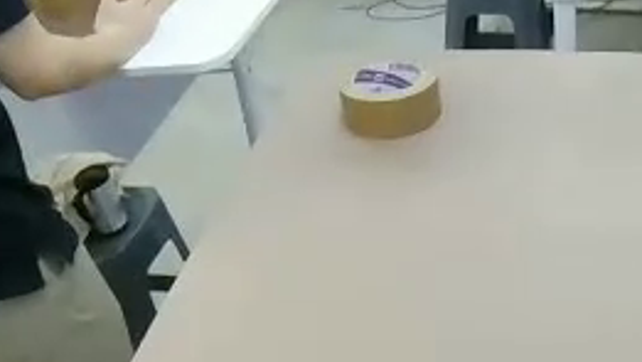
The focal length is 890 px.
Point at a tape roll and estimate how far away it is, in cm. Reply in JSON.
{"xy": [389, 97], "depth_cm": 92.1}
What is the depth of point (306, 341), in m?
0.726
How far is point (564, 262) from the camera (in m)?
0.773
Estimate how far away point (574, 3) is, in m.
2.489
